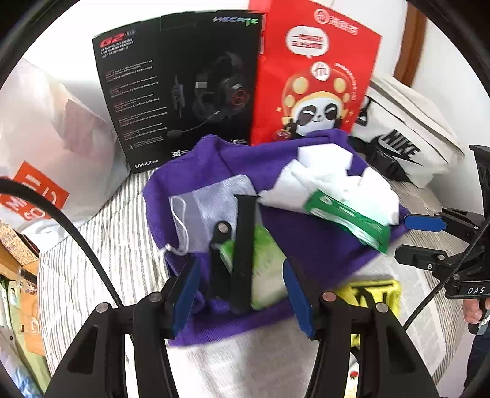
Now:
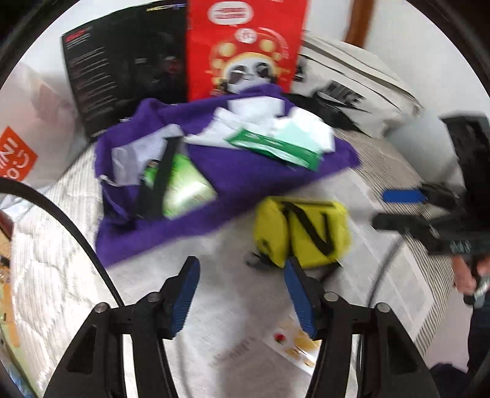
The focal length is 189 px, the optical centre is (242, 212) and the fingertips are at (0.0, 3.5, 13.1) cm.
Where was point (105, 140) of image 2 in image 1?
[157, 182]
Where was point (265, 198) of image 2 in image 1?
[344, 285]
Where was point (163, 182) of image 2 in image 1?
[244, 262]
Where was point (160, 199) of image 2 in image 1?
[248, 289]
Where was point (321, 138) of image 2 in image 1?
[389, 210]
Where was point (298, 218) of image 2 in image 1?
[366, 300]
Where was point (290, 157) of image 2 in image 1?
[364, 235]
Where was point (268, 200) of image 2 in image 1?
[347, 288]
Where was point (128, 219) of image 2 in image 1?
[204, 305]
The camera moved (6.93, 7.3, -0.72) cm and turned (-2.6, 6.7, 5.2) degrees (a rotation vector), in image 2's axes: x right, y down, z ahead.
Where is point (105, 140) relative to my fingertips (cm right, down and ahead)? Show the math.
Match in image 1: (157, 182)
Lens distortion: too large to triangulate
Depth ≈ 21.1 cm
Right of the camera ≈ -20.5 cm
Down from the camera ≈ -10.8 cm
Offset = (right, down, depth) - fingertips = (-20.5, -10.8, 21.1) - (0.0, 3.5, 13.1) = (-20.5, -14.3, 8.0) cm
Between the fingers? no
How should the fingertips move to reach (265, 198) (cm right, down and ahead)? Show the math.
Match in image 1: (344, 285)
Lens distortion: too large to triangulate
Depth ≈ 20.1 cm
Right of the camera = (x - centre x) × depth / focal length = (265 - 242) × 20.1 / 189 = 2.4 cm
Down from the camera = (y - centre y) × depth / focal length = (198 - 212) × 20.1 / 189 = -1.5 cm
Offset = (right, down, depth) - fingertips = (2.4, -1.5, 20.1) - (0.0, 3.5, 13.1) = (2.4, -5.0, 7.0) cm
Between the fingers? no
